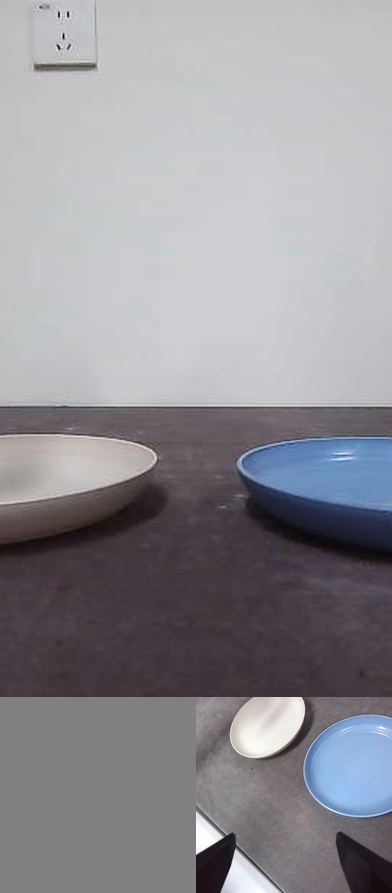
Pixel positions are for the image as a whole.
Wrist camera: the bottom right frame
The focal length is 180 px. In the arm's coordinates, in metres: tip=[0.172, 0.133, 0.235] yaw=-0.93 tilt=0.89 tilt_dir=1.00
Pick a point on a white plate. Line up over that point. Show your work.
White plate: pixel (268, 725)
Going straight down, the gripper lands at: (337, 865)
Offset right in the picture ≈ -0.127 m
Offset up in the picture ≈ 0.326 m
Picture right, in the arm's axes = (cos(yaw), sin(yaw)) = (cos(-0.93), sin(-0.93)) = (0.598, -0.802)
Picture up, in the arm's axes = (-sin(yaw), cos(yaw)) = (0.802, 0.598)
Move = offset right × picture right + offset up × picture up = -0.127 × (0.598, -0.802) + 0.326 × (0.802, 0.598) = (0.186, 0.297) m
New position = tip + move = (0.172, 0.133) + (0.186, 0.297) = (0.358, 0.430) m
Distance to move = √(0.186² + 0.297²) = 0.350 m
Lined up before moving (within 0.02 m)? 0.350 ≥ 0.02, so no
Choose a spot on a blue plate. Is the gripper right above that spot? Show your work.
Blue plate: pixel (360, 764)
Going straight down, the gripper lands at: (337, 865)
Offset right in the picture ≈ 0.063 m
Offset up in the picture ≈ 0.174 m
Picture right, in the arm's axes = (cos(yaw), sin(yaw)) = (cos(-0.93), sin(-0.93)) = (0.598, -0.802)
Picture up, in the arm's axes = (-sin(yaw), cos(yaw)) = (0.802, 0.598)
Move = offset right × picture right + offset up × picture up = 0.063 × (0.598, -0.802) + 0.174 × (0.802, 0.598) = (0.177, 0.054) m
New position = tip + move = (0.172, 0.133) + (0.177, 0.054) = (0.349, 0.187) m
Distance to move = √(0.177² + 0.054²) = 0.185 m
Lined up (within 0.02 m)? 0.185 ≥ 0.02, so no
